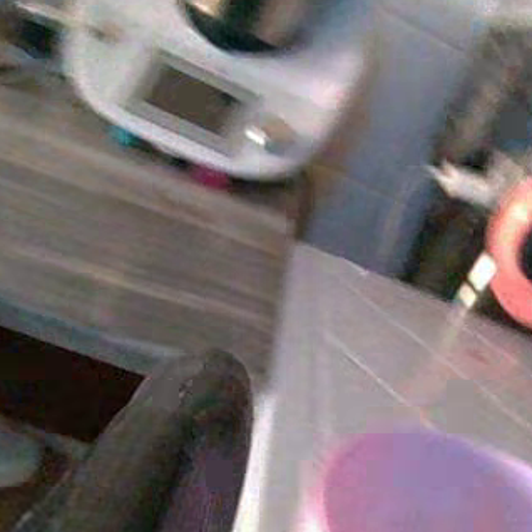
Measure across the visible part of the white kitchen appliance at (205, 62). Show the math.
True size ≈ 29.5 cm
Endpoints: (66, 49), (359, 78)
Apparent size = √((359 − 66)² + (78 − 49)²) = 294 px
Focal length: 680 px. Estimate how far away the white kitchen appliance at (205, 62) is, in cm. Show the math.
Depth = focal length × true size ÷ apparent size = 680 × 29.5 ÷ 294 = 68.2 cm
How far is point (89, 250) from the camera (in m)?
0.429
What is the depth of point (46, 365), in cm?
38.2
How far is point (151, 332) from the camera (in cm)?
37.3
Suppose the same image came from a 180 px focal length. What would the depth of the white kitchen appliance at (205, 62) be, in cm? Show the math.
Depth = focal length × true size ÷ apparent size = 180 × 29.5 ÷ 294 = 18.1 cm
